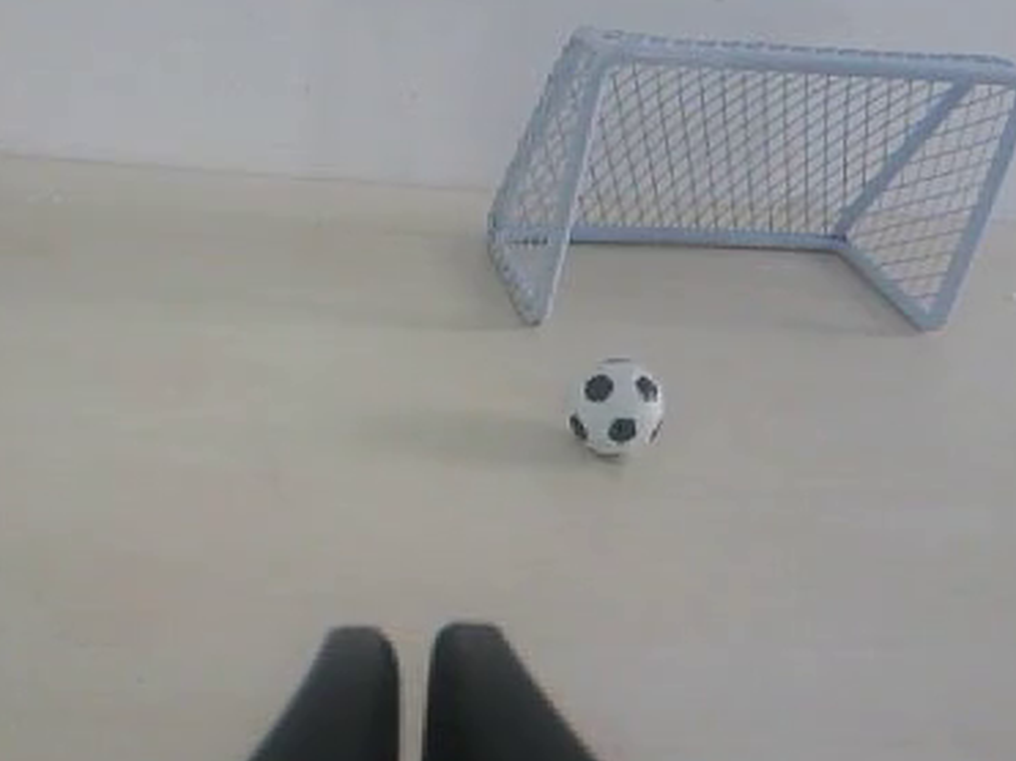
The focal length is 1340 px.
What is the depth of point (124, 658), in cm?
39.1
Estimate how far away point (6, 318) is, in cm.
54.6
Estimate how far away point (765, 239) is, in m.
0.707
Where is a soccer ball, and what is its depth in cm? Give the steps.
Pixel: (620, 401)
Edge pixels: (616, 359), (616, 455)
Apparent span = 455 - 359 = 96 px
Actual span ≈ 3.6 cm
Distance = focal length * actual span / apparent span = 1340 * 3.6 / 96 = 50.2 cm
